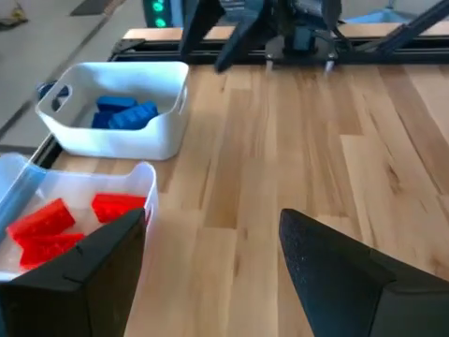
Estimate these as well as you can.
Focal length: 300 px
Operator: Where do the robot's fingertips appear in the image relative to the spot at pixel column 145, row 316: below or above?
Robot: above
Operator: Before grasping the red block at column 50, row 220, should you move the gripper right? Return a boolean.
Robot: false
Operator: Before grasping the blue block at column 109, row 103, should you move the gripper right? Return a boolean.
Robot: false
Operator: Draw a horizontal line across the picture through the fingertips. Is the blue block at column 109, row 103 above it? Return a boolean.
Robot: true
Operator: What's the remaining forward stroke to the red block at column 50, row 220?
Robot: 19.7 cm
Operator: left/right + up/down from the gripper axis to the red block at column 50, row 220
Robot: left by 16.5 cm, then down by 10.9 cm
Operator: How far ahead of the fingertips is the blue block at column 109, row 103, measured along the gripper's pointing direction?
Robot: 38.2 cm
